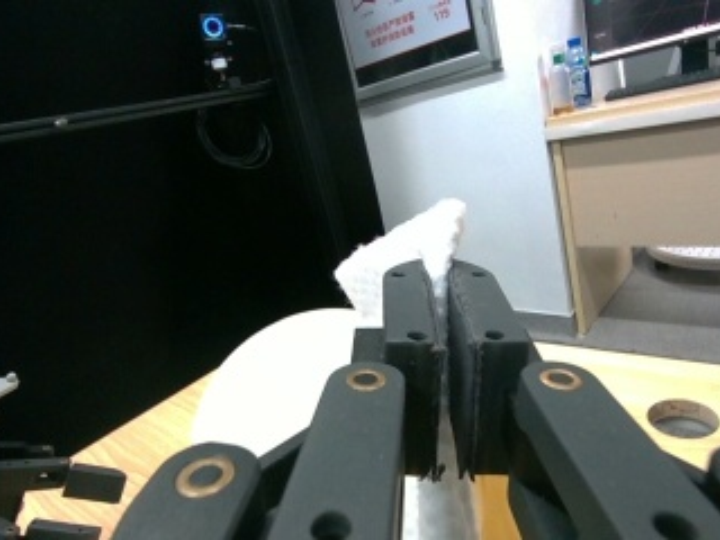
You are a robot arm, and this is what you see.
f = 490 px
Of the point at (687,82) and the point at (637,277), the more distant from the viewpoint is the point at (637,277).
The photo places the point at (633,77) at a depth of 1.70 metres.
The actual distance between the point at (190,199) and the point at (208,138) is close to 0.21 metres.
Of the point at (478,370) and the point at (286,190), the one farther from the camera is the point at (286,190).
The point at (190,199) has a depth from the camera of 1.66 metres.
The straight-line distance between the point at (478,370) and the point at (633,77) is 2.02 metres.
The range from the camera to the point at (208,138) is 1.68 metres.
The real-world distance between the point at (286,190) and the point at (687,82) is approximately 1.37 metres.
